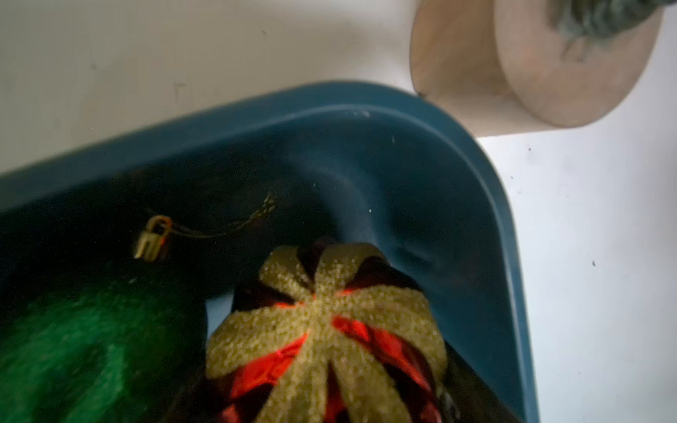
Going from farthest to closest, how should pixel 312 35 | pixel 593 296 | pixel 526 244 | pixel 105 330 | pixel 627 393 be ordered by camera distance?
pixel 627 393, pixel 593 296, pixel 526 244, pixel 312 35, pixel 105 330

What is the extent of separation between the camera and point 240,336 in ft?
0.228

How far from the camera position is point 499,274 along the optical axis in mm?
80

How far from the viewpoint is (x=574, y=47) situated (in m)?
0.087

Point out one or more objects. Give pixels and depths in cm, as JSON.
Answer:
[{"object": "glittery green ornament", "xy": [78, 337], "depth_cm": 6.3}]

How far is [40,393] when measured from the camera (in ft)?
0.191

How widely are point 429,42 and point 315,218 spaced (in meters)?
0.087

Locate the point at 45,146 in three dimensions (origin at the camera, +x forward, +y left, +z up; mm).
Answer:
(90, 110, 23)

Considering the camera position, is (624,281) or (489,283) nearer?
(489,283)

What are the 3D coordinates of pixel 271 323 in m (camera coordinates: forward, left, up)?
(0.072, 0.019, -0.030)

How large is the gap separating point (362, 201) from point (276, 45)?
74 mm

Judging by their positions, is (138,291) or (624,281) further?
(624,281)

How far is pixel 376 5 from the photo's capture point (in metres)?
0.113

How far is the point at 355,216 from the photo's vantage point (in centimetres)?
12.4

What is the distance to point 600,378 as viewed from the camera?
0.211 metres

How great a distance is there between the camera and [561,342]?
190 mm

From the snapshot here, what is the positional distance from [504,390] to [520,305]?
3.9 centimetres

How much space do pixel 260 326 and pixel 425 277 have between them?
78 mm
